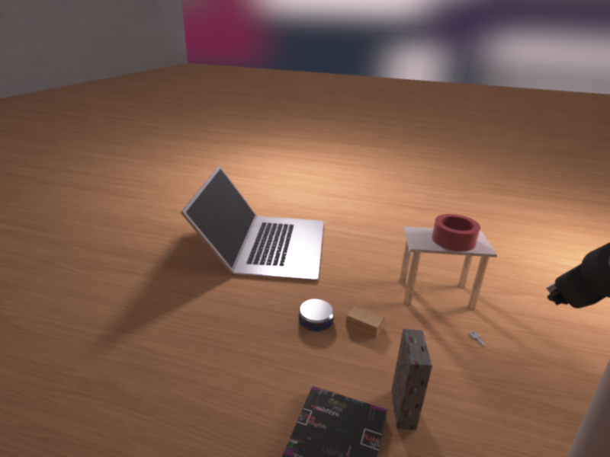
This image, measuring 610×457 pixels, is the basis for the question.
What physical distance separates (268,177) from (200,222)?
0.746m

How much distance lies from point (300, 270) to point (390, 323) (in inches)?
11.79

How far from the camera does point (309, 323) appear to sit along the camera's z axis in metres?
0.948

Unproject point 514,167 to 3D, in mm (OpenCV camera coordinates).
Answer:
(1053, -305, 2055)

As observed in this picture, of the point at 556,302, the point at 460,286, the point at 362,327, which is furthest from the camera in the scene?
the point at 460,286

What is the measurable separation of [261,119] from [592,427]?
2.600 m

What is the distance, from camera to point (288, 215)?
4.905 feet

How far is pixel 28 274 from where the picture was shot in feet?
3.688

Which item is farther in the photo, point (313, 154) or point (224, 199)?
point (313, 154)

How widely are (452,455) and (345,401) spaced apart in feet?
0.655

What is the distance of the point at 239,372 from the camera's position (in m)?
0.847

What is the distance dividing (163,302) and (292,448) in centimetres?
52.2

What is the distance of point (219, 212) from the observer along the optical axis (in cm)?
123.3

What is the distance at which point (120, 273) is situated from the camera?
114.1 centimetres

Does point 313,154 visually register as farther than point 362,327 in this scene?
Yes

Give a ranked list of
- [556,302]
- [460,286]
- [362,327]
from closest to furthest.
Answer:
[556,302] < [362,327] < [460,286]

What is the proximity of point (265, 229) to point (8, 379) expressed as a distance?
78.1 centimetres

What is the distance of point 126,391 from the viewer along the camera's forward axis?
0.797m

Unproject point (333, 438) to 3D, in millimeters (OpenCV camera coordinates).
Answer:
(49, 362, 704)

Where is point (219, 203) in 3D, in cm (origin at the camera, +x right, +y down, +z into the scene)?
(-26.2, -7.6, 126.0)

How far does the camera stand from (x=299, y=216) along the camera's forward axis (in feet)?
4.896

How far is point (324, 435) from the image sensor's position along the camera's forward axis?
70.9cm
